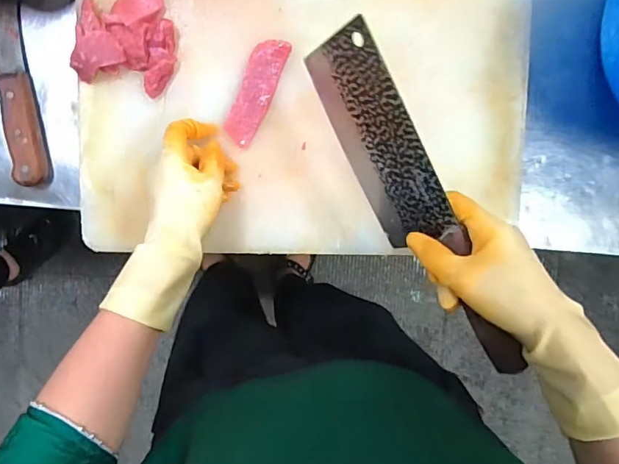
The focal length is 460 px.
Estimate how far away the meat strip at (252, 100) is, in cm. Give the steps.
Edge pixels: (275, 39), (235, 144)
True size ~ 11.1 cm
Apparent size = sqrt((275 - 235)**2 + (144 - 39)**2) = 112 px
Depth = focal length * true size / apparent size = 460 * 11.1 / 112 = 45.6 cm
